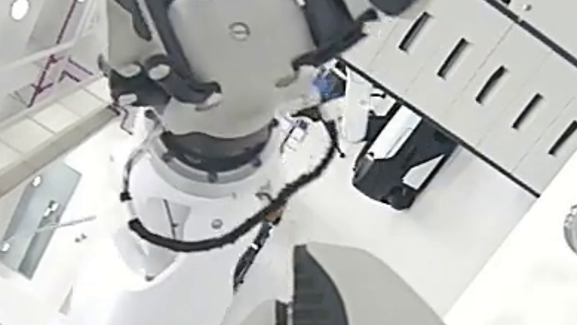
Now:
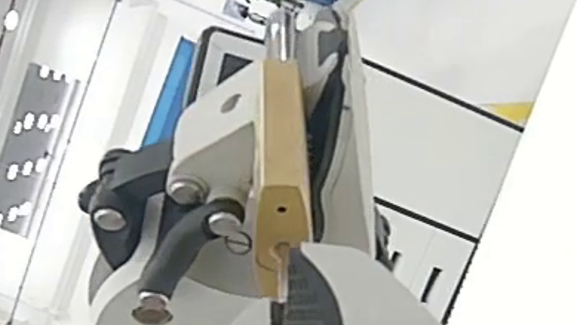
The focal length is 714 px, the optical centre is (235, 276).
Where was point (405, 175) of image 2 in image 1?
[576, 9]
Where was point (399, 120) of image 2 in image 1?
out of view
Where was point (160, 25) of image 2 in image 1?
out of view
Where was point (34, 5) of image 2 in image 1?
out of view
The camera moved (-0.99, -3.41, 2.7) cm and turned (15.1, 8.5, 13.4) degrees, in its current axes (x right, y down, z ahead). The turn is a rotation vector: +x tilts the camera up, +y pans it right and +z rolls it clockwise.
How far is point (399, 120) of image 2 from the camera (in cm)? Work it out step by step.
Match in image 1: out of view, so can't triangulate
Depth by eye ~ 165.7 cm
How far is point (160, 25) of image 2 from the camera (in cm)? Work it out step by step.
Match in image 1: out of view, so can't triangulate
Depth by eye ~ 581.0 cm
